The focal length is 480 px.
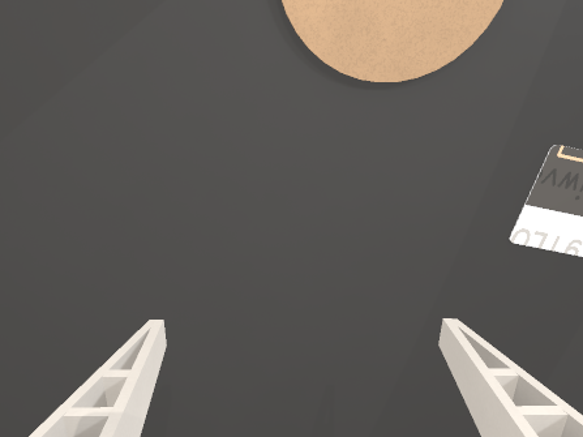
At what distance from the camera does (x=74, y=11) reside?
209 millimetres

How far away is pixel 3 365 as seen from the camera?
27.3 cm

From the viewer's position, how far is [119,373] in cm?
12.3

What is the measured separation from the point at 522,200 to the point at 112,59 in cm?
21.2

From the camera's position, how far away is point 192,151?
0.769 ft

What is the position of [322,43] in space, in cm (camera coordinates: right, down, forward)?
(1.3, -7.6, 21.7)

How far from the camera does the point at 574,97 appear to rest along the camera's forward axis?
0.776ft

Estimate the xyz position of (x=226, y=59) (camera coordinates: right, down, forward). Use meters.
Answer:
(-0.030, -0.071, 0.220)

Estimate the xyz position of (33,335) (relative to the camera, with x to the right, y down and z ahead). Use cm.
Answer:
(-14.9, 6.8, 26.7)

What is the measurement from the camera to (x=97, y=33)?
21.3 centimetres

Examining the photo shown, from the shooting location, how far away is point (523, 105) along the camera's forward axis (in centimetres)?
23.6

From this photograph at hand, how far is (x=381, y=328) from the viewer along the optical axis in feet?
0.914

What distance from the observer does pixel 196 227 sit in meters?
0.249
